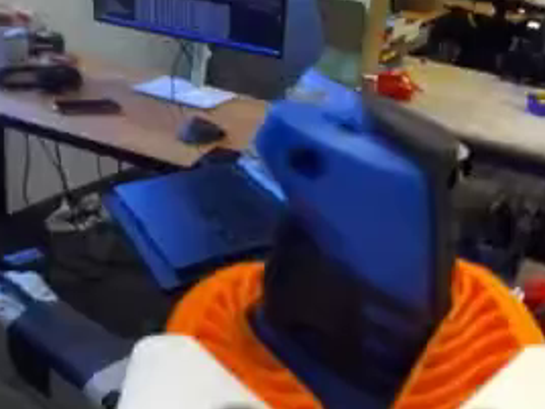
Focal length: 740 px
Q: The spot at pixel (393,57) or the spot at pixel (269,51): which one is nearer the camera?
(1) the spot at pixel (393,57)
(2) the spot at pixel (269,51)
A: 2
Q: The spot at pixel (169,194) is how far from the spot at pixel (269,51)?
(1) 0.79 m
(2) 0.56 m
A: 1
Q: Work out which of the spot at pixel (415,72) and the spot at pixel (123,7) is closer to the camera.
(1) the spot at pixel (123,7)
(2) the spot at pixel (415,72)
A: 1
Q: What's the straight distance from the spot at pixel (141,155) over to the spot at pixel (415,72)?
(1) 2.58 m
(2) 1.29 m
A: 2
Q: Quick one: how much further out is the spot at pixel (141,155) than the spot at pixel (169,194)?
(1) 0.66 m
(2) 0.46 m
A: 2
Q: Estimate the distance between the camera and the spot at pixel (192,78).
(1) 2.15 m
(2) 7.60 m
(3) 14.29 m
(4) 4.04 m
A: 1
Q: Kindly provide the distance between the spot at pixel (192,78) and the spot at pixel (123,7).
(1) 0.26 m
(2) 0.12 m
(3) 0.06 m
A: 1
